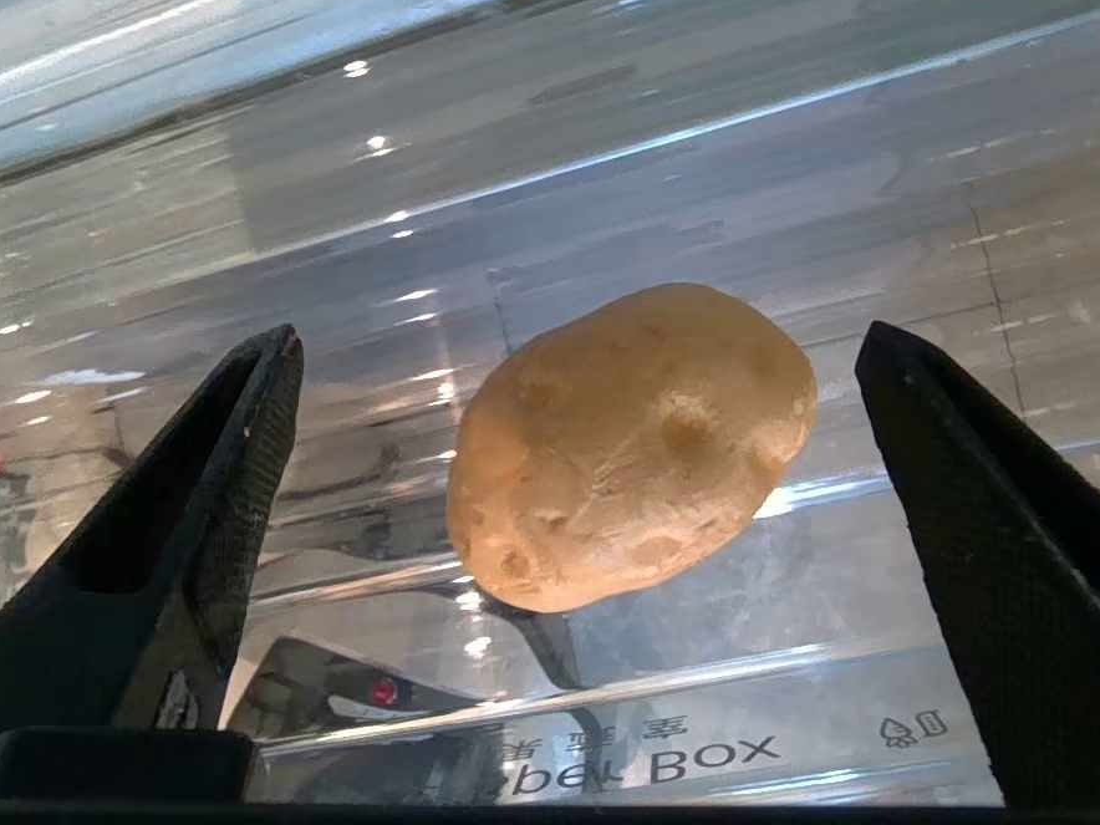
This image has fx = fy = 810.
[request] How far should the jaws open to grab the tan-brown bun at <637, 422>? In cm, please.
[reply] 5.3
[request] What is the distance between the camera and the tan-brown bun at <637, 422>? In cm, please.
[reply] 15.1
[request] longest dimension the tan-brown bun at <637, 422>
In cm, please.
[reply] 8.0
